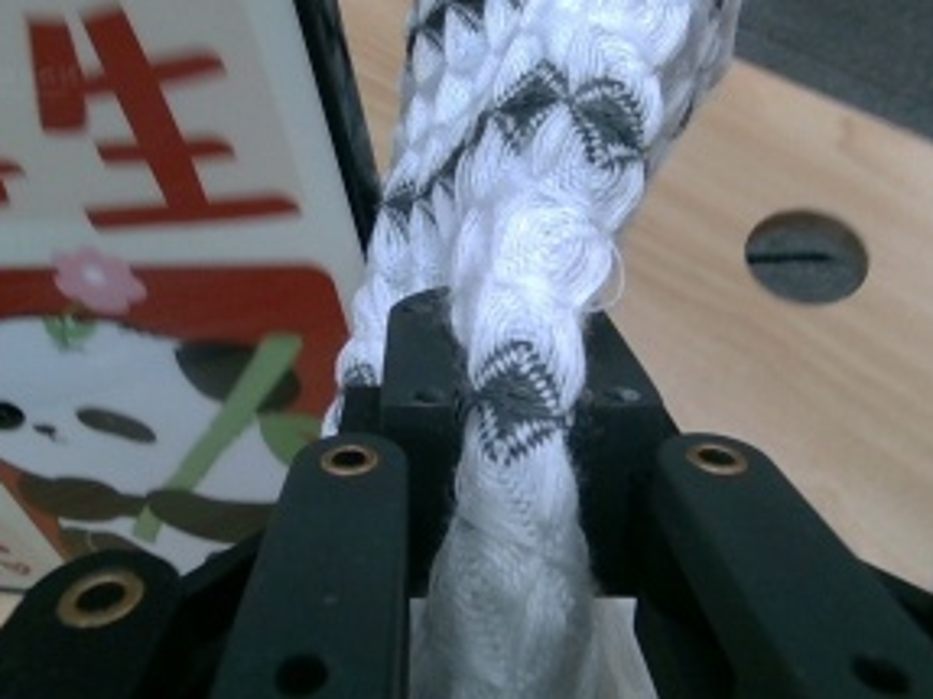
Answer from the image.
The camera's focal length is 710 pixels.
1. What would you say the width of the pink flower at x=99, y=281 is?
That'd be about 1.9 centimetres.
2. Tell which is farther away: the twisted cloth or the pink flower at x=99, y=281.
My answer is the pink flower.
